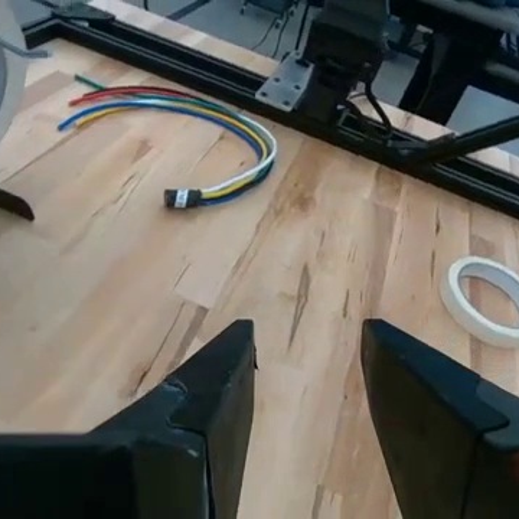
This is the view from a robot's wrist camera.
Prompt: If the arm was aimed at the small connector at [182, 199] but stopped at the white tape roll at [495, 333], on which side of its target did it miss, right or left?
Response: Right.

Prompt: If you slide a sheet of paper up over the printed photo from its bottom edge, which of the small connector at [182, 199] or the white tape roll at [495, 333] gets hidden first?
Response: The white tape roll.

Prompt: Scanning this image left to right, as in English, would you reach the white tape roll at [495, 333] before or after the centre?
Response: After.

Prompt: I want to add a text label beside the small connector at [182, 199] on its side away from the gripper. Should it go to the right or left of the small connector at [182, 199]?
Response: Left.

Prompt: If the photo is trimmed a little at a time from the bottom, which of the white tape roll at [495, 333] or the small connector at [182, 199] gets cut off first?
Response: The white tape roll.

